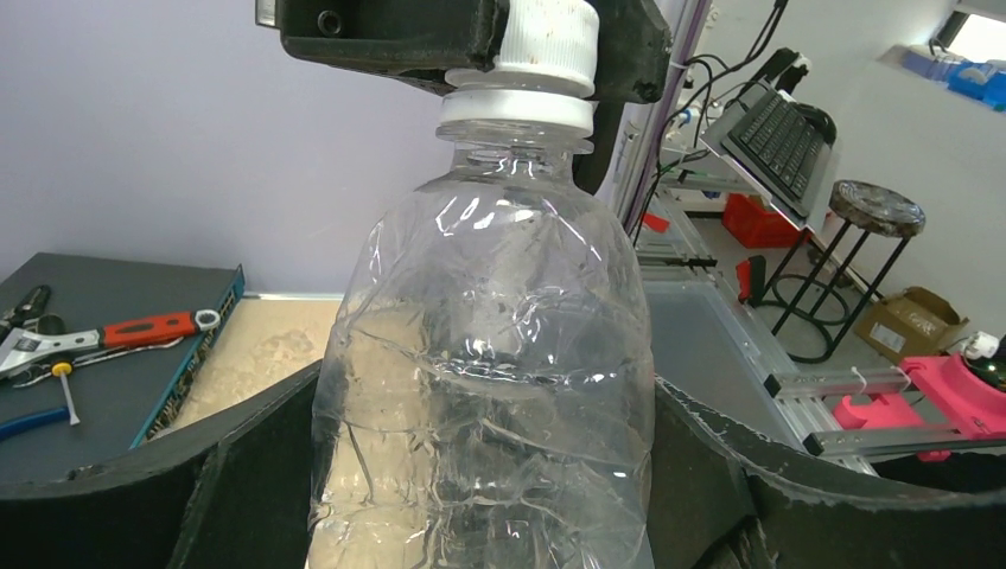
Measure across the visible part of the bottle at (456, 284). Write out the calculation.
Actual size ≈ 6.0 cm
Endpoints: (350, 284), (641, 284)
Apparent size = 641 − 350 = 291 px
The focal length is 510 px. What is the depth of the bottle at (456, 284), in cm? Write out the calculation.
Distance from the camera = focal length × actual size / apparent size = 510 × 6.0 / 291 = 10.5 cm
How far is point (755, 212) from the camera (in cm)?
269.4
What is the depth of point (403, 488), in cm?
10.1
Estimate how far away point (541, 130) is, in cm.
9.5
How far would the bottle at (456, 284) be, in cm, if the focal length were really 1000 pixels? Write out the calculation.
Distance from the camera = focal length × actual size / apparent size = 1000 × 6.0 / 291 = 20.6 cm
